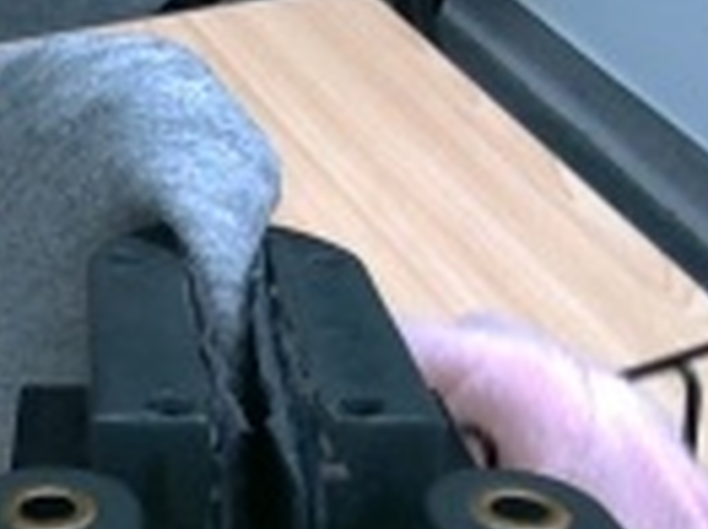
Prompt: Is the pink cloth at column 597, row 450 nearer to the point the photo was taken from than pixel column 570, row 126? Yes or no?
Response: yes

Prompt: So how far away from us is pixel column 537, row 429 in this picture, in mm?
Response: approximately 255 millimetres

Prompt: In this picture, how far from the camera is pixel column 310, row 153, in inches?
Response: approximately 24.6 inches

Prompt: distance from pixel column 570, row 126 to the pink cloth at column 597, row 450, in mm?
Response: approximately 1633 millimetres

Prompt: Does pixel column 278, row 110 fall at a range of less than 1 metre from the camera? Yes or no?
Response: yes

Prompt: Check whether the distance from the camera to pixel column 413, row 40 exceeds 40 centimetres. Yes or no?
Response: yes

